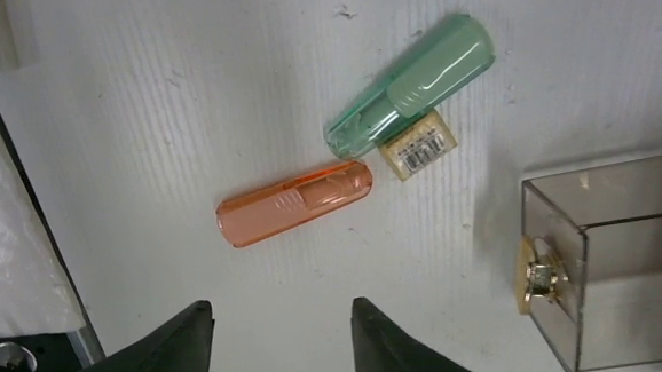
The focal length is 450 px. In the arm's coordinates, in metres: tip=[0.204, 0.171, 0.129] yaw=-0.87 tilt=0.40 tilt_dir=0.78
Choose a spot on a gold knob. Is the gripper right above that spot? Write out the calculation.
Gold knob: pixel (541, 270)
Spot straight below the gripper: (294, 201)
Error right in the image ≈ 0.115 m
Error up in the image ≈ -0.020 m
Image right, in the arm's axes = (cos(yaw), sin(yaw)) = (cos(-0.87), sin(-0.87)) = (0.645, -0.764)
Image up, in the arm's axes = (-sin(yaw), cos(yaw)) = (0.764, 0.645)
Move = error right * image right + error up * image up = 0.115 * (0.645, -0.764) + (-0.020) * (0.764, 0.645) = (0.059, -0.101) m
Goal = tip + move = (0.204, 0.171) + (0.059, -0.101) = (0.263, 0.070) m
Distance to move = sqrt(0.059^2 + (-0.101)^2) = 0.117 m
Lined up (within 0.02 m)? 0.117 >= 0.02, so no
